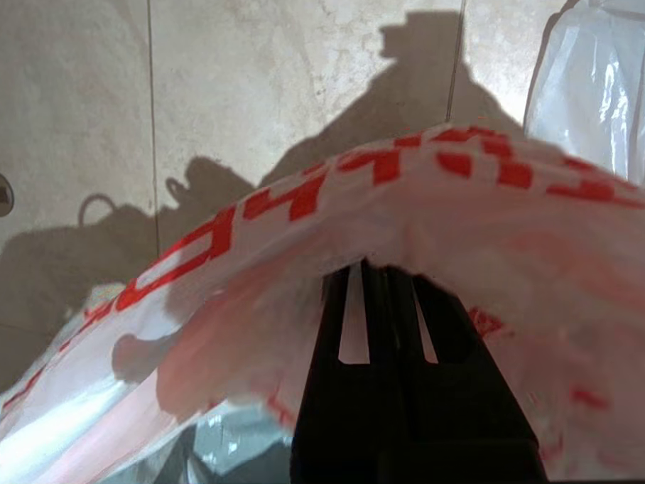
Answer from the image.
point (69, 122) depth (from camera): 20 inches
direct distance point (294, 30)–point (57, 25): 10 inches
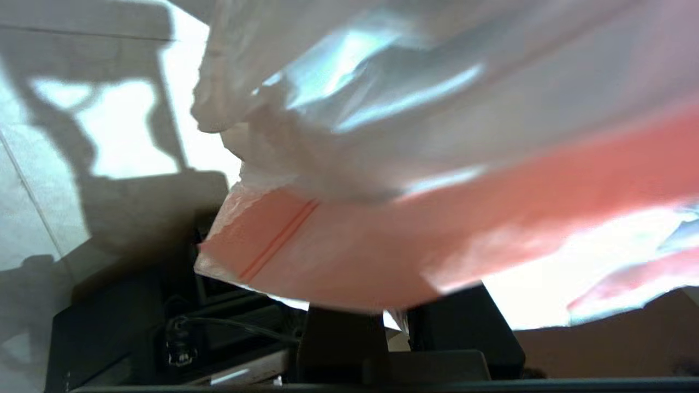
point (129, 187) depth (from camera): 18 inches
direct distance point (188, 223)–point (129, 187): 4 inches
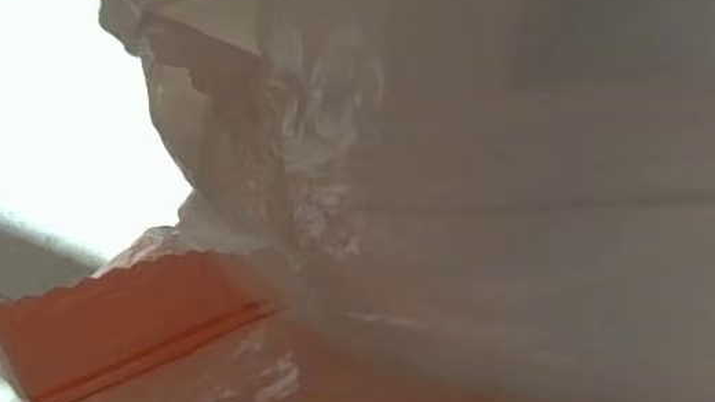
point (92, 139) depth (from camera): 14 inches
direct distance point (112, 187)–point (92, 139): 1 inch
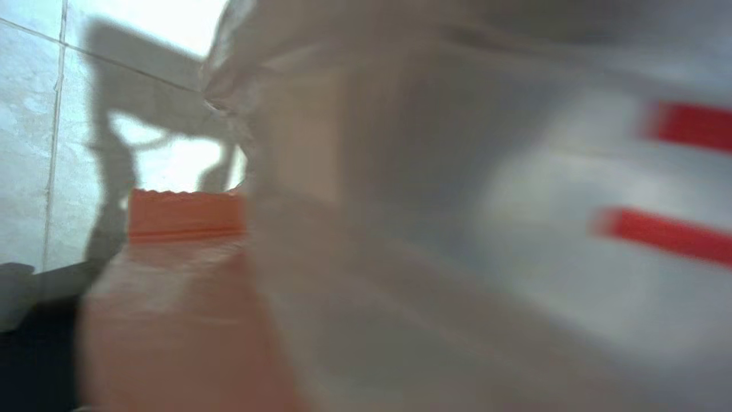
point (59, 99) depth (from camera): 12 inches
direct distance point (16, 282)–point (159, 51): 15 inches
